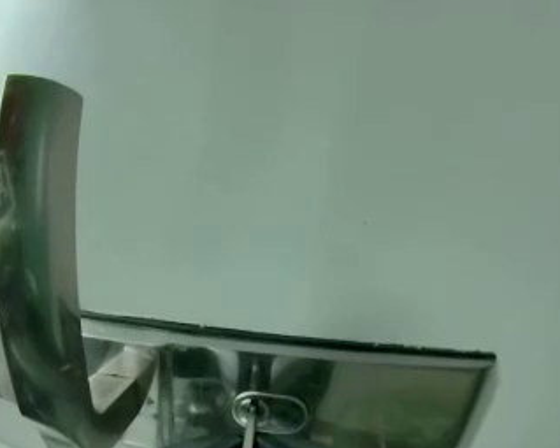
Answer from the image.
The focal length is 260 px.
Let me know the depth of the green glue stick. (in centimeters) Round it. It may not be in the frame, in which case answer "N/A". N/A
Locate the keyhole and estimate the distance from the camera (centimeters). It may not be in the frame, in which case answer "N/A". x=271, y=415, 11 centimeters
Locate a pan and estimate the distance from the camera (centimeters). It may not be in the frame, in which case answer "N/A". N/A
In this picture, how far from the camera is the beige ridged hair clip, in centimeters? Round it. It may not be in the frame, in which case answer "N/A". N/A
